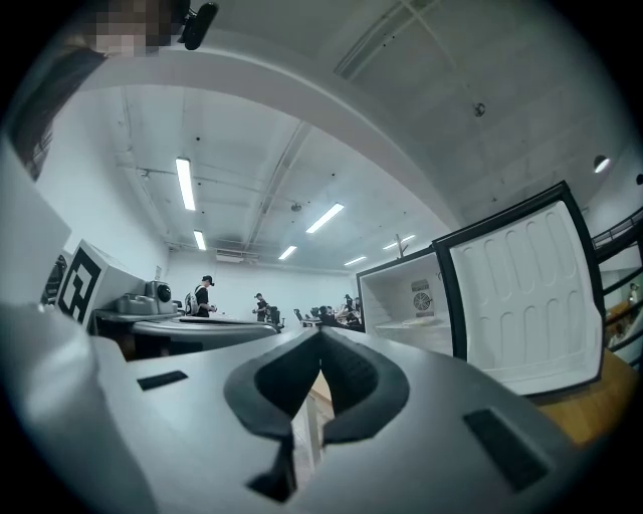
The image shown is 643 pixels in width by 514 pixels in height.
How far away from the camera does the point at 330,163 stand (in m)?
2.545

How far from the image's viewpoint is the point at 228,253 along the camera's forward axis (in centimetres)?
454.8

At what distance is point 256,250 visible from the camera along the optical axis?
499.3 centimetres

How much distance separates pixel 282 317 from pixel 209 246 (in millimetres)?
3318

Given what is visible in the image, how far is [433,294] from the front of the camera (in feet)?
1.803

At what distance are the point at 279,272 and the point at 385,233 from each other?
12.943 feet

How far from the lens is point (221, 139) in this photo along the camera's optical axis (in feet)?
5.586

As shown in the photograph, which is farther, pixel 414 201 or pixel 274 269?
pixel 274 269

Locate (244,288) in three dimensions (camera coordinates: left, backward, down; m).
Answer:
(2.520, -4.611, 1.128)

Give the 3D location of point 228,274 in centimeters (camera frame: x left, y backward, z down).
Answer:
(309.6, -458.4, 67.7)

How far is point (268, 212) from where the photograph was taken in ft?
11.627

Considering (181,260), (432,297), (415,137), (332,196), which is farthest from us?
(181,260)

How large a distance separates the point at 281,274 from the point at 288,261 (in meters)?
0.539

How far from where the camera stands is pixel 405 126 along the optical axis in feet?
5.527

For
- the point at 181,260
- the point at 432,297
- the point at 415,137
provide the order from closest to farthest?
the point at 432,297, the point at 415,137, the point at 181,260

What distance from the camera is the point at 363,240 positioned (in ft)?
17.406

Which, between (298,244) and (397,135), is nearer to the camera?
(397,135)

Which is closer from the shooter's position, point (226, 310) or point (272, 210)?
point (272, 210)

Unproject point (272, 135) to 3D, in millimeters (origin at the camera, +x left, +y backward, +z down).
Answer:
(713, -1834, -1752)

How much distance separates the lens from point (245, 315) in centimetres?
430.9

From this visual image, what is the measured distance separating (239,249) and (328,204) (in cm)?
321.7

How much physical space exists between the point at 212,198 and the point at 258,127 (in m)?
1.900

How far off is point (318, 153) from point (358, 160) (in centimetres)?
74.8
